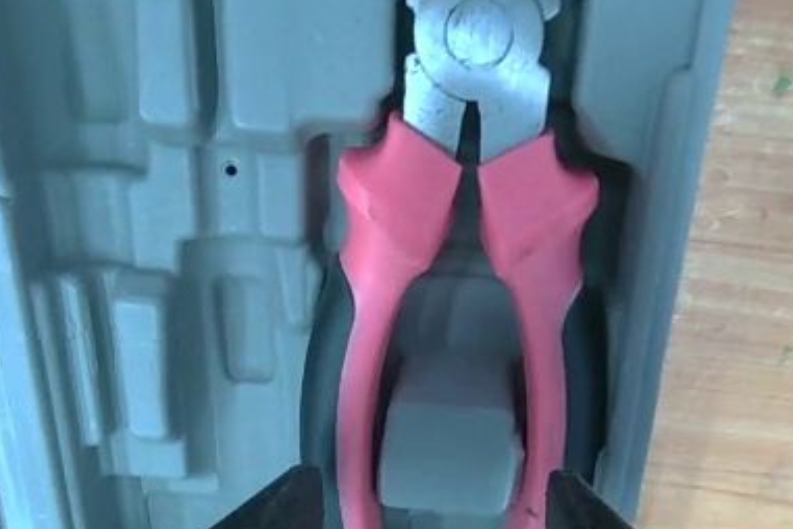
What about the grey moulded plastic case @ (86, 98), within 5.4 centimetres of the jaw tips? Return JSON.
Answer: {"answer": false}
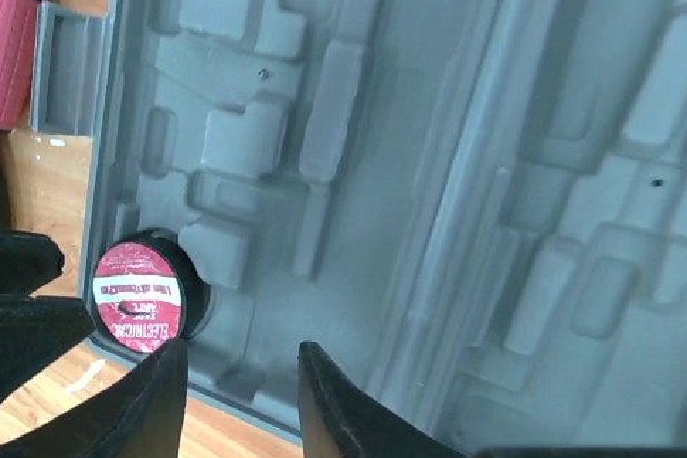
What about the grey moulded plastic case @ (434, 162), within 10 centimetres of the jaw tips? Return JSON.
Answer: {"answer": true}
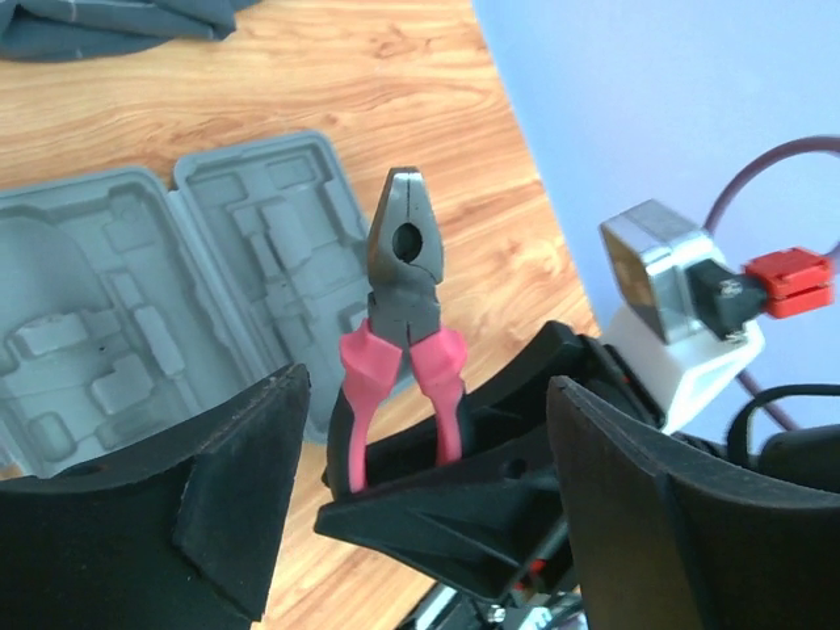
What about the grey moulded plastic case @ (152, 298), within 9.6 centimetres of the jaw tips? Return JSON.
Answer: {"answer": false}
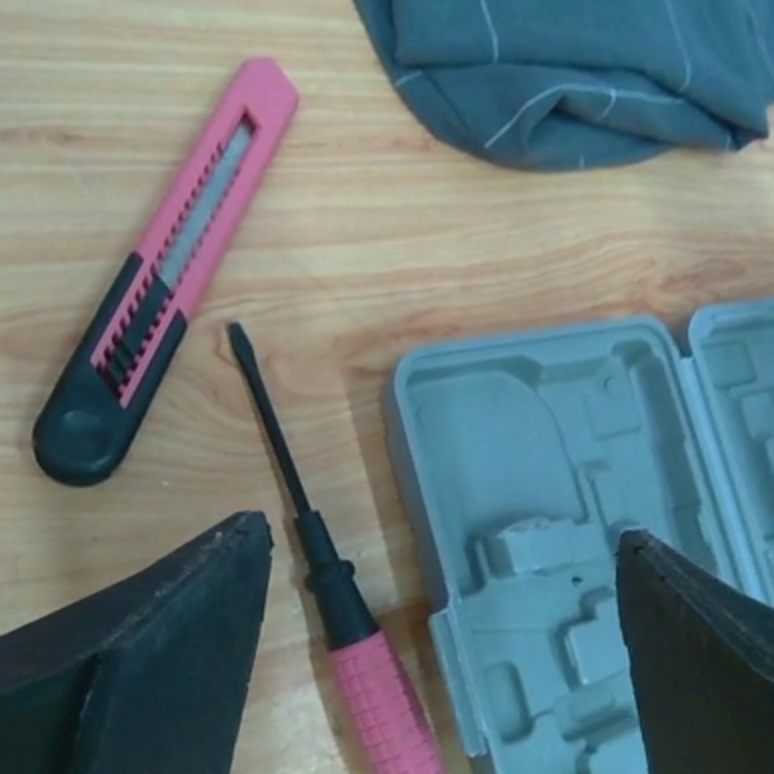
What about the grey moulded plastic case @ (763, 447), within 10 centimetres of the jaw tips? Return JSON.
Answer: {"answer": false}
